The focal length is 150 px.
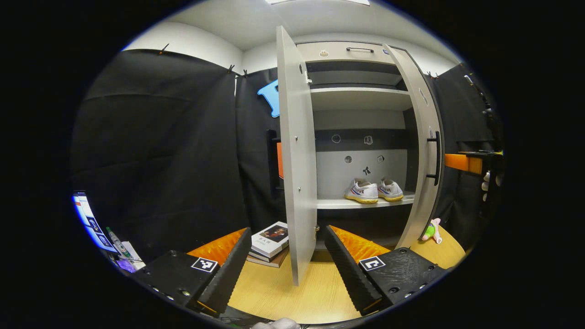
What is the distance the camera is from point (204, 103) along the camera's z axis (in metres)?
0.74

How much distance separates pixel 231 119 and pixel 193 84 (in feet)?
1.35

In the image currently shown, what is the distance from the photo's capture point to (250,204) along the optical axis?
3.442 feet

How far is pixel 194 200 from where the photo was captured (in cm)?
70.8

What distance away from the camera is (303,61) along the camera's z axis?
38.6 centimetres

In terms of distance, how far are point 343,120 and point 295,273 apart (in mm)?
702

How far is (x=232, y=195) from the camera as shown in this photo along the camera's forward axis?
93.6cm

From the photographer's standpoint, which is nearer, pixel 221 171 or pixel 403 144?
pixel 403 144

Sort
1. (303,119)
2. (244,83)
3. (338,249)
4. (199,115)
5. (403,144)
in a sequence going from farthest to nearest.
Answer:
(244,83) → (199,115) → (403,144) → (303,119) → (338,249)

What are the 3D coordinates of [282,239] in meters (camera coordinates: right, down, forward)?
(-0.046, 0.399, 0.614)

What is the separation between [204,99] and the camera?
0.73 m

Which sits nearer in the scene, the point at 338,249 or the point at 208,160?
the point at 338,249

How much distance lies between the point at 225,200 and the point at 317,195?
2.004ft

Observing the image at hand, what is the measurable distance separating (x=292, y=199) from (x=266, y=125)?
87.5cm

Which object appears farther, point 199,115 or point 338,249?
point 199,115

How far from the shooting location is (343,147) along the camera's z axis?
66.0 cm

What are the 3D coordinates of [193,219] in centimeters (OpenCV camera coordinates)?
(-59.7, 36.7, 68.5)

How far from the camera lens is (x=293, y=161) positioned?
0.23 metres

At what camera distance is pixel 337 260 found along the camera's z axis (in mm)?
99

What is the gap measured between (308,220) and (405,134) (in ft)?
2.21

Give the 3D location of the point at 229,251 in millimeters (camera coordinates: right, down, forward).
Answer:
(-51, 79, 92)

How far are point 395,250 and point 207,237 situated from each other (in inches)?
40.65

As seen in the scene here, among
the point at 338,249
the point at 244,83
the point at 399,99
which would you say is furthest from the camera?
the point at 244,83
